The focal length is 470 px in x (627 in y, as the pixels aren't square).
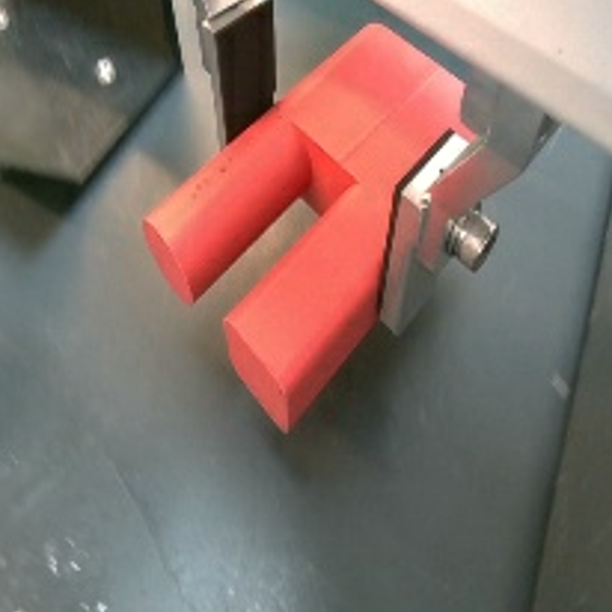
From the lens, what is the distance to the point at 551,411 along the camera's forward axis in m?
0.164

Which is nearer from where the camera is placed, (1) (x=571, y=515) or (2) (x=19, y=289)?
(1) (x=571, y=515)

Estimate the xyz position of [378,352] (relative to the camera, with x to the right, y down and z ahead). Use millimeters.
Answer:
(27, 13, 173)

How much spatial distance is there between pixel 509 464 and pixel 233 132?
127 millimetres

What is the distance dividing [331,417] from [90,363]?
90 mm

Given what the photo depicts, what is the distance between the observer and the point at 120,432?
160 mm

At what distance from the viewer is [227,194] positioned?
0.146 m

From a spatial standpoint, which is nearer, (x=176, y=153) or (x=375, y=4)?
(x=176, y=153)

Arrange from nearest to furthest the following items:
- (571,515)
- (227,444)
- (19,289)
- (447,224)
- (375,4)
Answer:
(447,224)
(571,515)
(227,444)
(19,289)
(375,4)

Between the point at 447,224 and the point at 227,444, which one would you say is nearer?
the point at 447,224

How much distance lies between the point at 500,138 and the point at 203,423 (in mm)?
116

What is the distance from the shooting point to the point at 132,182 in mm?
209

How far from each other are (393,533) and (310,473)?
0.030 metres

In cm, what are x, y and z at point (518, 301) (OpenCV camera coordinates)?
(8.3, -0.1, 18.3)

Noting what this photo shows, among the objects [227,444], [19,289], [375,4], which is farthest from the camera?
[375,4]

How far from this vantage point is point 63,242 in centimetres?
19.5

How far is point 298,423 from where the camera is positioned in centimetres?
16.2

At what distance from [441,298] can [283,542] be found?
0.092 m

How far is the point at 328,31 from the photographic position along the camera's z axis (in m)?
0.257

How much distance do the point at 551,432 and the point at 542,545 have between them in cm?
3.0

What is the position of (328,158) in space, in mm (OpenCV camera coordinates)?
(7, -36, 152)

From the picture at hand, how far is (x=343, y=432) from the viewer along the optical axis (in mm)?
160

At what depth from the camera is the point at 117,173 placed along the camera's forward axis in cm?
21.1
